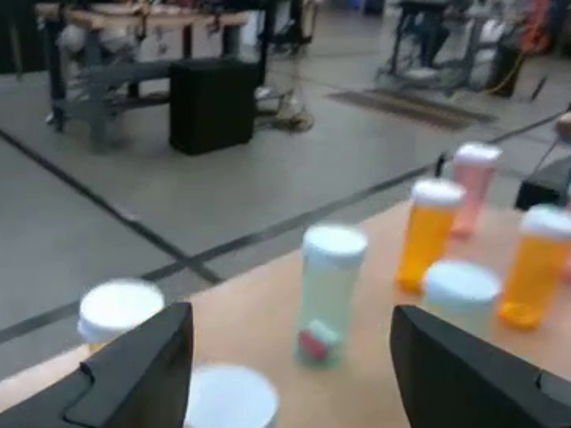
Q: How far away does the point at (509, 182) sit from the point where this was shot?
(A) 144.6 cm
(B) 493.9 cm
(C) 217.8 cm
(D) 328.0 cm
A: D
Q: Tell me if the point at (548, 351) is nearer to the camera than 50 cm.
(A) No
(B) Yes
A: B
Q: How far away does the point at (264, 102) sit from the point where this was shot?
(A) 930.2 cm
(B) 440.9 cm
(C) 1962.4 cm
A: B
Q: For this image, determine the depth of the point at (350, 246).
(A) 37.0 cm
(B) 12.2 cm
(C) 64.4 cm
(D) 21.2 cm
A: D
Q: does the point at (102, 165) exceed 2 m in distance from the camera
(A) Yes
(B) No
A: A
